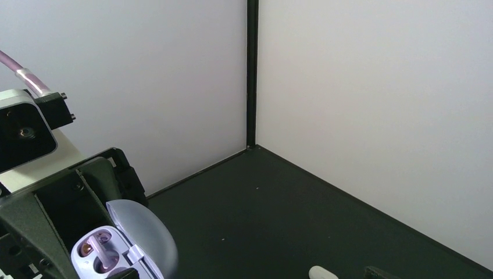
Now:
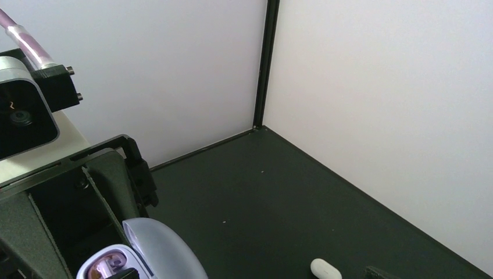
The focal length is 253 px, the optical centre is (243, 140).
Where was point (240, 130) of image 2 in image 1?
[235, 151]
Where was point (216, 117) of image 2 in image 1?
[210, 140]
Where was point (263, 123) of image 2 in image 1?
[256, 142]
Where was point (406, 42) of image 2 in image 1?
[373, 53]
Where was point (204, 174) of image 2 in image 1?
[202, 195]
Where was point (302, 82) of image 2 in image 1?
[287, 99]
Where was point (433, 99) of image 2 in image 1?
[406, 103]
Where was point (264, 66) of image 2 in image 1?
[252, 89]
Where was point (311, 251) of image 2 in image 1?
[309, 259]
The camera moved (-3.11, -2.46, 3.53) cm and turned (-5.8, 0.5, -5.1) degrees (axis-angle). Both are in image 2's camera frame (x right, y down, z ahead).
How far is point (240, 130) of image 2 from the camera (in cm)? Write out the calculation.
Same point in image 1: (235, 151)
Lens distortion: small
With the camera's turn undone = (235, 151) rotated by (5.8, -0.5, 5.1) degrees = (233, 125)
Disparity in x = 233 - 240 = -7 px, too small to triangulate
Depth by eye ≈ 104.9 cm
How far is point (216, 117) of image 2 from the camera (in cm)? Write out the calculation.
Same point in image 1: (210, 140)
Lens distortion: small
With the camera's turn undone = (210, 140) rotated by (5.8, -0.5, 5.1) degrees = (209, 111)
Disparity in x = 209 - 216 = -7 px, too small to triangulate
Depth by eye ≈ 92.4 cm
